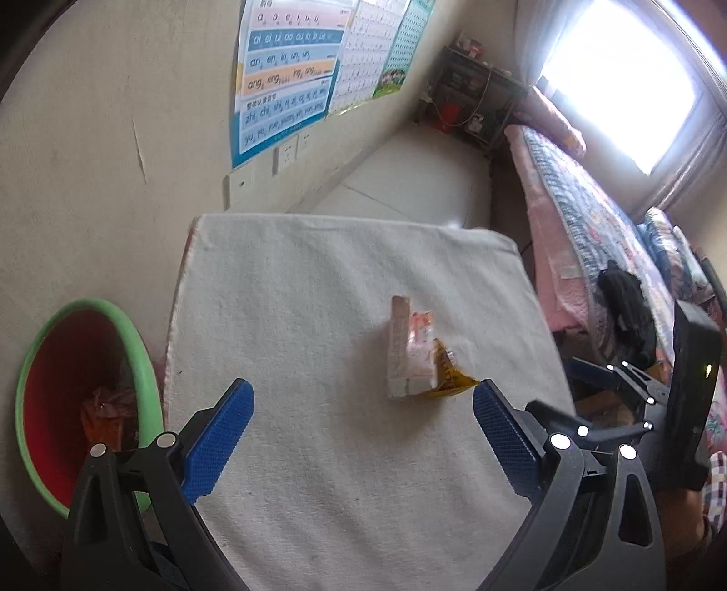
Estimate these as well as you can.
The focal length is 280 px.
Find out if the surface at (469, 112) is farther than 340cm from the camera
Answer yes or no.
no

Find out if the surface at (405, 289) is farther than 86cm from the camera
Answer yes or no.
no

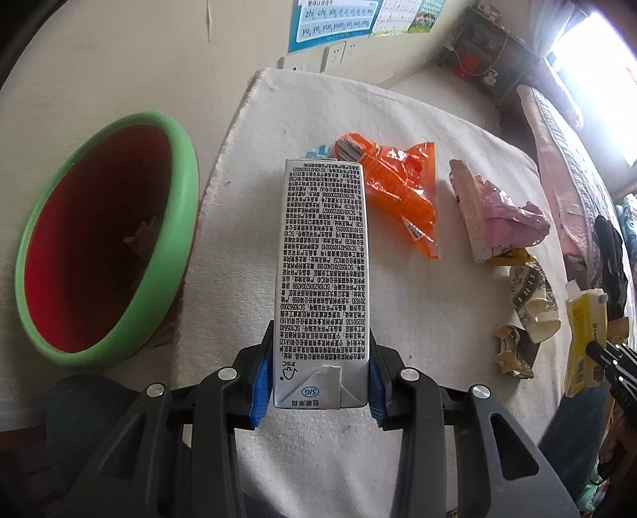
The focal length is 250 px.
Find out if the surface at (276, 445) is farther than 30cm from the camera
Answer yes or no.
no

Find out if the surface at (292, 350) is farther than 18cm from the camera
Answer yes or no.
no

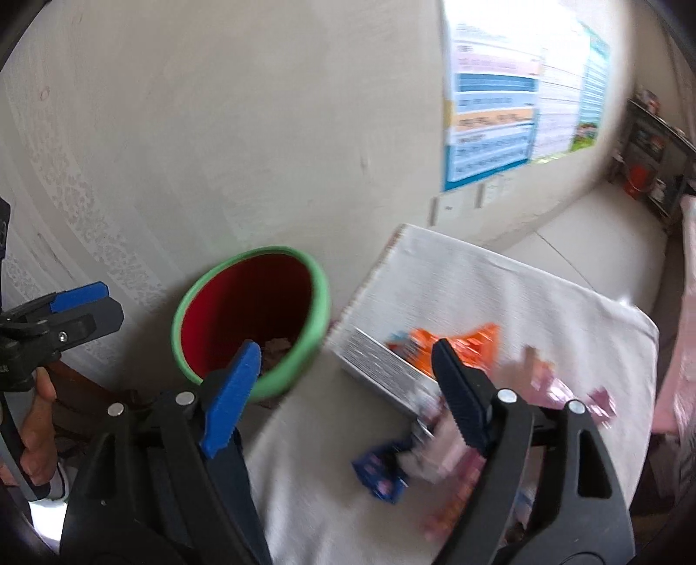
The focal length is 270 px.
Find out if the surface at (235, 328) is farther than 80cm from the camera
Answer yes or no.
no

Find out if the surface at (209, 233) is farther than 30cm from the camera
Answer yes or no.
yes

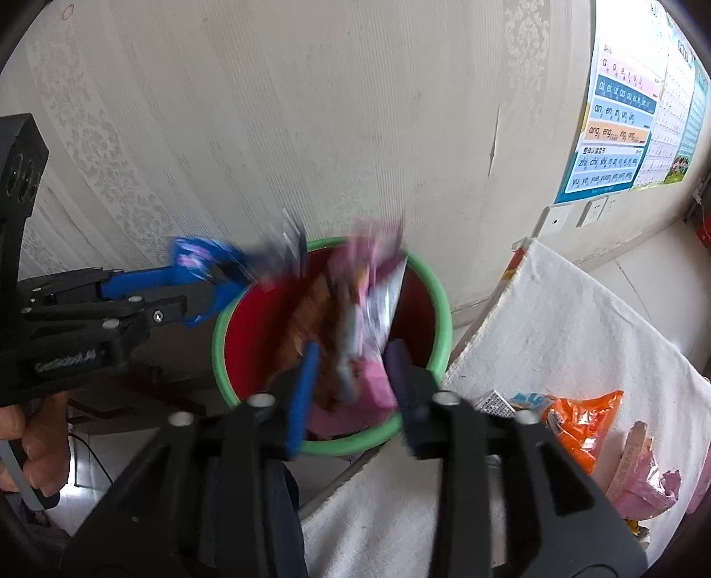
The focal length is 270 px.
Find out if the surface at (569, 175) is farther than 20cm from the camera
Answer yes or no.
yes

Find out if the surface at (498, 320) is farther than 50cm from the camera
Answer yes or no.
no

